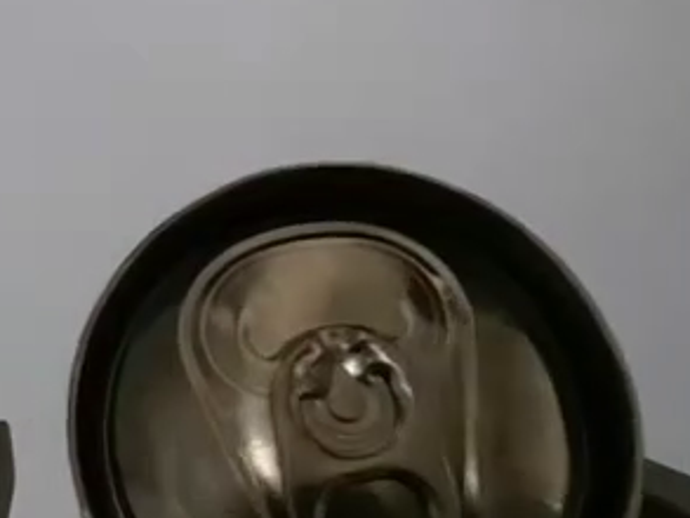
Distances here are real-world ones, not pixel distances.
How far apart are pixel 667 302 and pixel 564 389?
0.755 feet

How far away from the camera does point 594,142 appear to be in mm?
328

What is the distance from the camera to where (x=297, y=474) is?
8.1 centimetres

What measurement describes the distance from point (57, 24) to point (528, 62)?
19.5cm

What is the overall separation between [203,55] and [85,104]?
5.3cm

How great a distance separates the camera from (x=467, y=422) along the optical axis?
3.37 inches

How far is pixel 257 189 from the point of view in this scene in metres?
0.093

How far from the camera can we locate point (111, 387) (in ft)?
0.279

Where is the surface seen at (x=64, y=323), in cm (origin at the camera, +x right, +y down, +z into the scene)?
(-9.9, 2.3, 25.6)

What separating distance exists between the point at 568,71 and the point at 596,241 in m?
0.077

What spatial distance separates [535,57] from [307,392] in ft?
0.941

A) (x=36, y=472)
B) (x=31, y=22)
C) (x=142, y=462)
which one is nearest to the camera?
(x=142, y=462)

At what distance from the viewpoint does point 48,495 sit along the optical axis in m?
0.234

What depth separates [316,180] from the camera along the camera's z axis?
0.096 metres

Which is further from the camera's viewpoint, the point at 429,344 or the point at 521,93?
the point at 521,93

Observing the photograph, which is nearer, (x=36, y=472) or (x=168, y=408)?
(x=168, y=408)

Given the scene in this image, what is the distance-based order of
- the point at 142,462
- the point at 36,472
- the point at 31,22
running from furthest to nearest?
1. the point at 31,22
2. the point at 36,472
3. the point at 142,462

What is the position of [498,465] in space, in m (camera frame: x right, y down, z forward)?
(0.016, 0.023, 0.086)

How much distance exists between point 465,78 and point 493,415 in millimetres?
261

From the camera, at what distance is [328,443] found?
0.082 meters

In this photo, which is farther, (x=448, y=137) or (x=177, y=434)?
(x=448, y=137)

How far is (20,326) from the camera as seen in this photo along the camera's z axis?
254 millimetres

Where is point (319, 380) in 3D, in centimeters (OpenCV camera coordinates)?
(-0.3, 1.3, 8.5)
